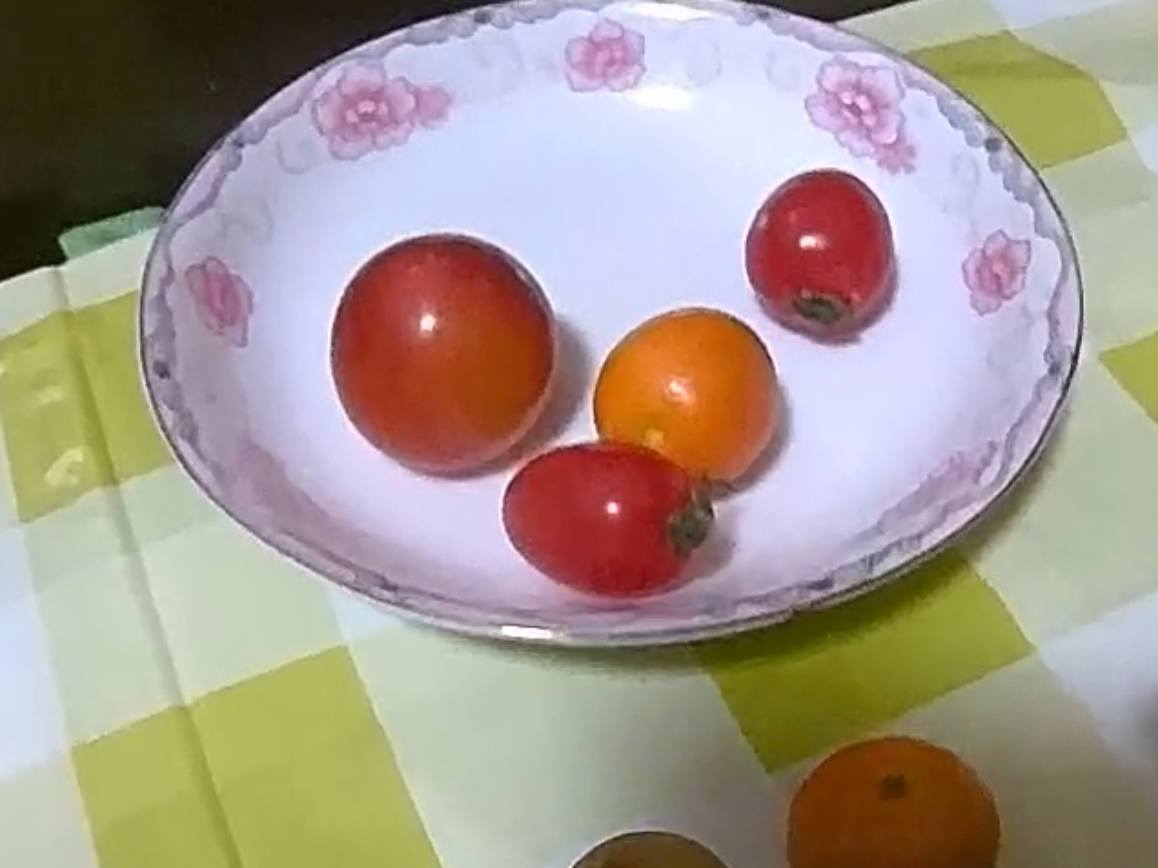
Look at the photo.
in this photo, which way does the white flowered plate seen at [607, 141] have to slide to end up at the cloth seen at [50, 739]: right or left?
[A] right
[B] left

B

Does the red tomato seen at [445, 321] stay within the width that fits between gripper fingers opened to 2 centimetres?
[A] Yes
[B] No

B

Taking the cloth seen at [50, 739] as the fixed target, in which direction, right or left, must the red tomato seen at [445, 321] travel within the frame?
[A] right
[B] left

B

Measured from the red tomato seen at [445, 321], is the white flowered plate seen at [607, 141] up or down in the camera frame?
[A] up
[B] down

A

